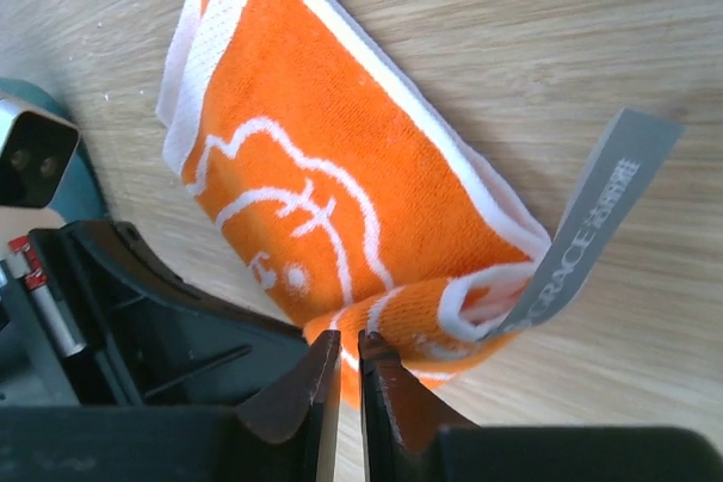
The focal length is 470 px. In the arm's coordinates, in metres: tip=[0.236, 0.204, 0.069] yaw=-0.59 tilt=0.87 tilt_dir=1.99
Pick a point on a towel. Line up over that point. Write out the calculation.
Towel: pixel (372, 223)
Going straight down, the gripper lands at: (377, 326)
Offset right in the image ≈ -0.029 m
Offset up in the image ≈ 0.023 m
Image right, in the arm's axes = (cos(yaw), sin(yaw)) = (cos(-0.59), sin(-0.59)) = (0.831, -0.556)
Image up, in the arm's axes = (-sin(yaw), cos(yaw)) = (0.556, 0.831)
Move = offset right * image right + offset up * image up = -0.029 * (0.831, -0.556) + 0.023 * (0.556, 0.831) = (-0.011, 0.035) m
Target = tip + move = (0.236, 0.204) + (-0.011, 0.035) = (0.225, 0.239) m
Length of the move = sqrt((-0.011)^2 + 0.035^2) = 0.037 m
Lined up to begin with (within 0.02 m)? 0.037 >= 0.02, so no
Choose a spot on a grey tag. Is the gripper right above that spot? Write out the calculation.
Grey tag: pixel (624, 161)
Going straight down, the gripper lands at: (377, 326)
Offset right in the image ≈ 0.053 m
Offset up in the image ≈ 0.058 m
Image right, in the arm's axes = (cos(yaw), sin(yaw)) = (cos(-0.59), sin(-0.59)) = (0.831, -0.556)
Image up, in the arm's axes = (-sin(yaw), cos(yaw)) = (0.556, 0.831)
Move = offset right * image right + offset up * image up = 0.053 * (0.831, -0.556) + 0.058 * (0.556, 0.831) = (0.076, 0.019) m
Target = tip + move = (0.236, 0.204) + (0.076, 0.019) = (0.312, 0.223) m
Length of the move = sqrt(0.076^2 + 0.019^2) = 0.078 m
Lined up (within 0.02 m)? 0.078 >= 0.02, so no
